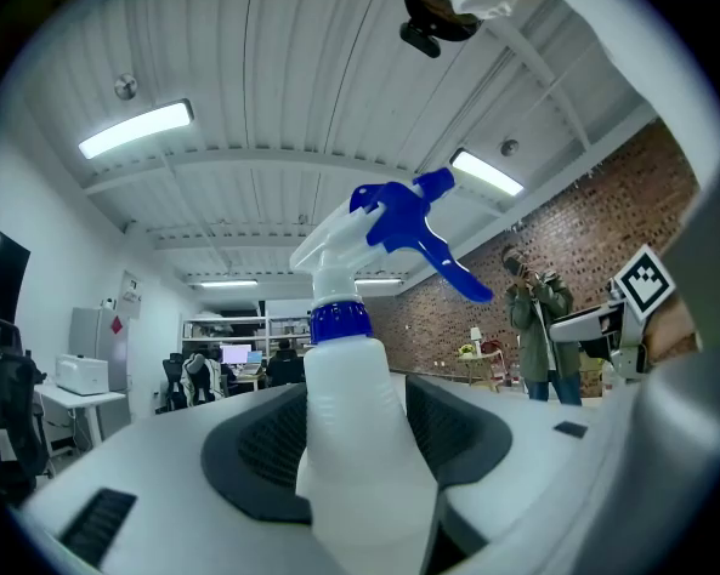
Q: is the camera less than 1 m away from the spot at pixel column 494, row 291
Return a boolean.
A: False
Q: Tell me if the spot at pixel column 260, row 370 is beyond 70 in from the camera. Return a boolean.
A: True
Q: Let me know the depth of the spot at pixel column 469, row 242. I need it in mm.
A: 3049 mm.
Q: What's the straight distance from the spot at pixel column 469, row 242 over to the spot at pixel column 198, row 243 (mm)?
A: 4547 mm.
